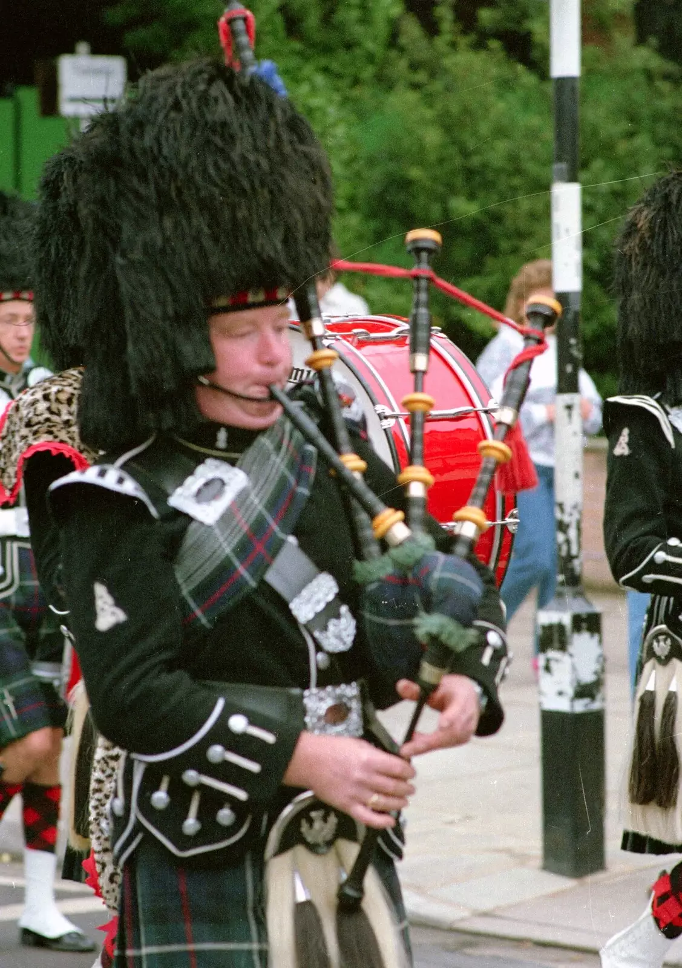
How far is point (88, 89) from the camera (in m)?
13.559
